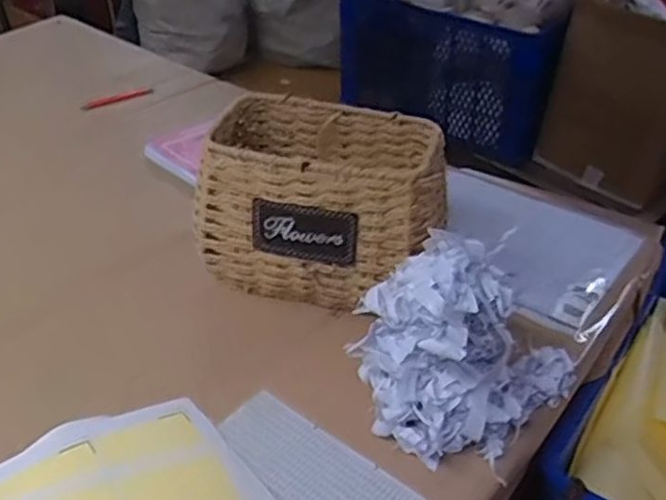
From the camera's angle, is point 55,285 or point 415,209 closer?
point 415,209

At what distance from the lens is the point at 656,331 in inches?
35.57

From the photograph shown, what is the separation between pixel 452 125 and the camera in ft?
8.233

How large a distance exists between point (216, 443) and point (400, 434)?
0.155m

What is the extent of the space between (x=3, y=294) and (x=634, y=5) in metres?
1.869

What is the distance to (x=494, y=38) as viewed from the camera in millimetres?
2175

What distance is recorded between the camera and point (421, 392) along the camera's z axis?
0.598m

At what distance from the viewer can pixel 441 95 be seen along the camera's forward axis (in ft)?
8.047

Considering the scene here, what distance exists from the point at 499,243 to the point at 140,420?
0.479 metres

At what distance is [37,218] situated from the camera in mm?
958

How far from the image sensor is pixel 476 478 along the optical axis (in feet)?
1.955

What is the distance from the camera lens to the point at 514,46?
2.147 m

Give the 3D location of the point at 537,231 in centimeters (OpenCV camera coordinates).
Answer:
(25.3, -2.3, 87.9)

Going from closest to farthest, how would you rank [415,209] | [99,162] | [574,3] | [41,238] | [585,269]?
[415,209]
[585,269]
[41,238]
[99,162]
[574,3]

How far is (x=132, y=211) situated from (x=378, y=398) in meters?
0.491

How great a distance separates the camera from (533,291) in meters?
0.793

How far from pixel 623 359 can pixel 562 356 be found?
264 millimetres

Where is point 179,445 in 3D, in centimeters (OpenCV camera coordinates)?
(-12.6, 16.0, 59.5)

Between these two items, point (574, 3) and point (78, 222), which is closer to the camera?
point (78, 222)

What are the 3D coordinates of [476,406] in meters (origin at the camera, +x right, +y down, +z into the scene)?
(0.117, 0.128, 0.582)

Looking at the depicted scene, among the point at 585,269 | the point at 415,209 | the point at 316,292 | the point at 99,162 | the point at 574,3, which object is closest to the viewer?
the point at 415,209

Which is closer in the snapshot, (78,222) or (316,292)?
(316,292)

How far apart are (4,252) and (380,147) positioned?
49.0 cm
